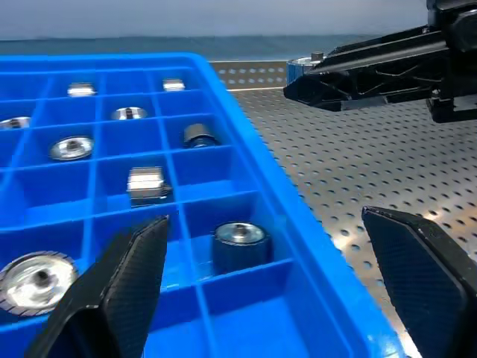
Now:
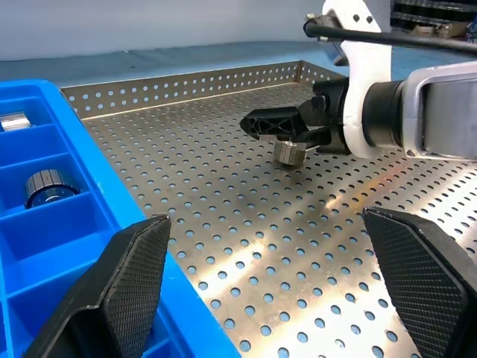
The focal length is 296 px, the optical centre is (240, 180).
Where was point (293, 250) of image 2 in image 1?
hidden
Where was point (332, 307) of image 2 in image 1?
hidden
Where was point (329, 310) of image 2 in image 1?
hidden
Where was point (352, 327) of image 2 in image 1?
hidden
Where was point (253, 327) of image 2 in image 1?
[370, 277]
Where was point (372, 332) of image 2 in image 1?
hidden
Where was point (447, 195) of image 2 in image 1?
out of view
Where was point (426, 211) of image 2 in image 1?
out of view
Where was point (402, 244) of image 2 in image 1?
on the gripper
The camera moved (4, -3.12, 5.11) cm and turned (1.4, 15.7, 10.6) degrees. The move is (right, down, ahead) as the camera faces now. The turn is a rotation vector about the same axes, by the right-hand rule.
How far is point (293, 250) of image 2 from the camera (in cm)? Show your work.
In image 1: hidden, so can't triangulate
Estimated depth ≈ 25.5 cm
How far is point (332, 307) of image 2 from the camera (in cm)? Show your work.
In image 1: hidden, so can't triangulate
Estimated depth ≈ 21.9 cm
